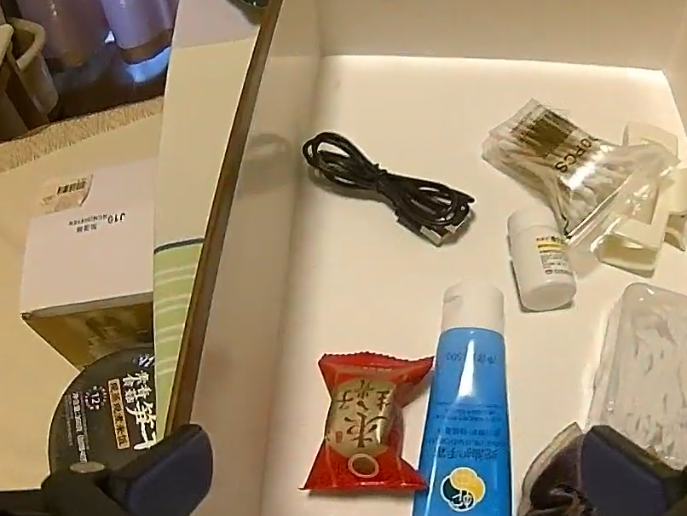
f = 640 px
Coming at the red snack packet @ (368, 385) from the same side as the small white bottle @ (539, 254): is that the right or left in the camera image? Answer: Right.
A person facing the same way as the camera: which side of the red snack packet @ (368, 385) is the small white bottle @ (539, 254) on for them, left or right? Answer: Right.
